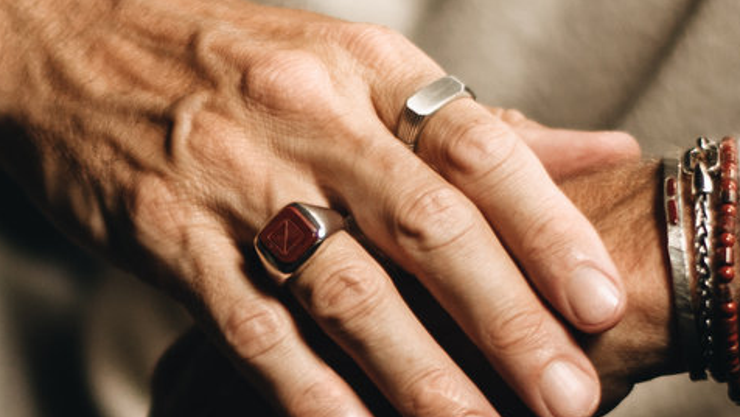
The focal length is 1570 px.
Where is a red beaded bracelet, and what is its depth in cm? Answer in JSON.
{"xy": [726, 279], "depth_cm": 38.3}
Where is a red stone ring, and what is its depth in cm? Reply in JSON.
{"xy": [296, 235], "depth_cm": 39.1}
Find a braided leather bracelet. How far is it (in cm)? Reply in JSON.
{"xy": [706, 263], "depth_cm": 38.5}
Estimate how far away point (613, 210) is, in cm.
40.2
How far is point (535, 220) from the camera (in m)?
0.381
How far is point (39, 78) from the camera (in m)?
0.452
